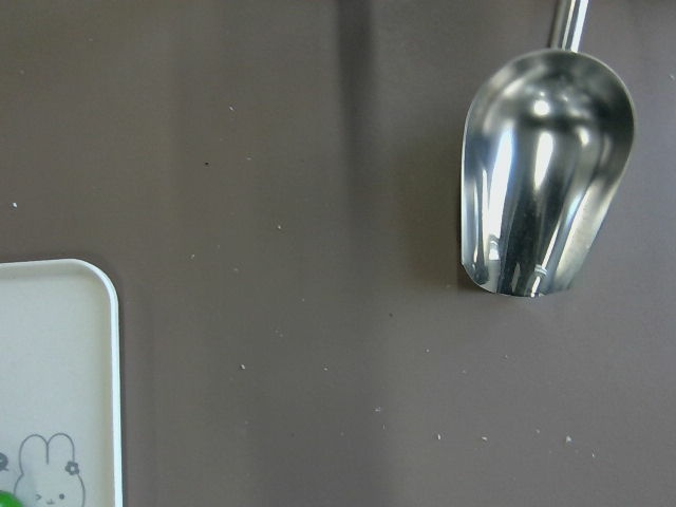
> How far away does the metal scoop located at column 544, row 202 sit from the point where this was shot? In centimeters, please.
30.1
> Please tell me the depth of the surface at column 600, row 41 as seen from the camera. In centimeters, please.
32.8
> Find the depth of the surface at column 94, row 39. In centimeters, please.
36.7
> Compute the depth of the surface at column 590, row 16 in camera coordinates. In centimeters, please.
33.0
